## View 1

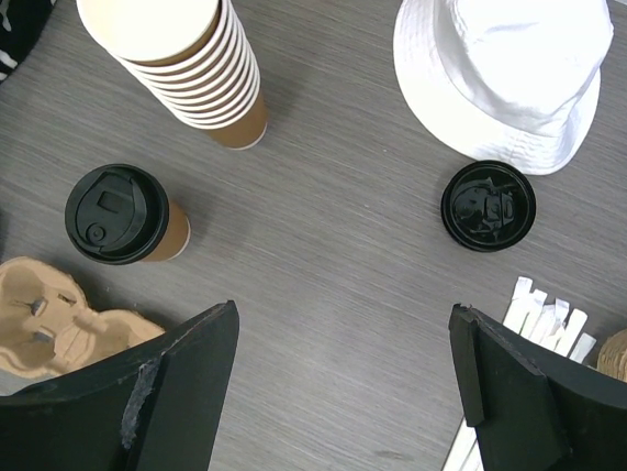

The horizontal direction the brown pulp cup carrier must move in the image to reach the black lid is right.
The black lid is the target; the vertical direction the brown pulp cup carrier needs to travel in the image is up.
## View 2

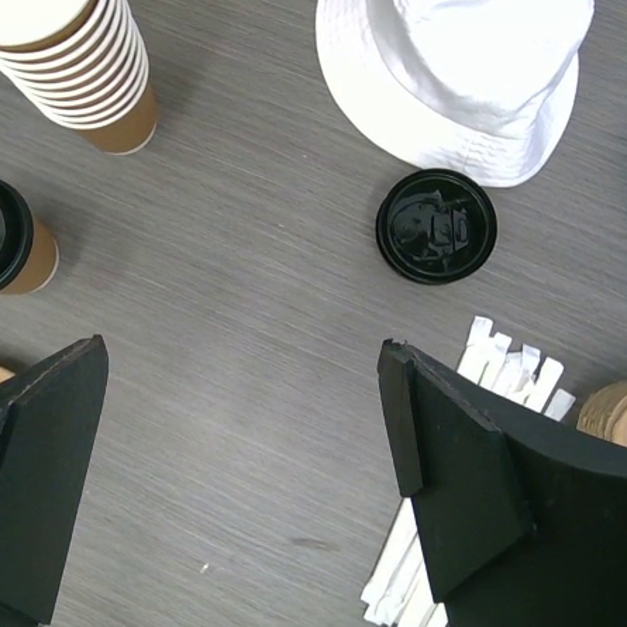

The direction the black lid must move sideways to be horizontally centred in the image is left.
